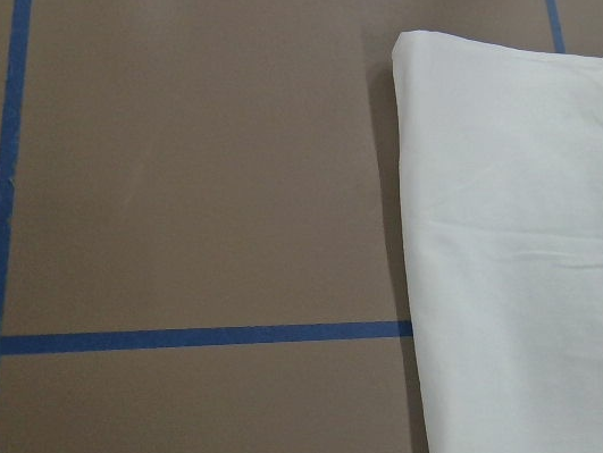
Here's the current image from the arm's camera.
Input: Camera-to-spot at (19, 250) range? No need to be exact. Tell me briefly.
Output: Somewhere near 11 inches.
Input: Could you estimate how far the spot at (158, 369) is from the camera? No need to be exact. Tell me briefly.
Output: Estimated at 12 inches.
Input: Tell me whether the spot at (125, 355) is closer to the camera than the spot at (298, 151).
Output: Yes
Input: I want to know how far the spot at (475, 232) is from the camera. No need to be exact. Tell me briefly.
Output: Depth: 14 inches.
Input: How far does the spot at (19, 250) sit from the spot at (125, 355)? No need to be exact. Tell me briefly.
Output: 3 inches or so.
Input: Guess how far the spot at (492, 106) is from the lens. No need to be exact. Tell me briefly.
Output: I'd estimate 16 inches.
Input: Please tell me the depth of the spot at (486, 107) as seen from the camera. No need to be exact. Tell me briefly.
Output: Estimated at 15 inches.
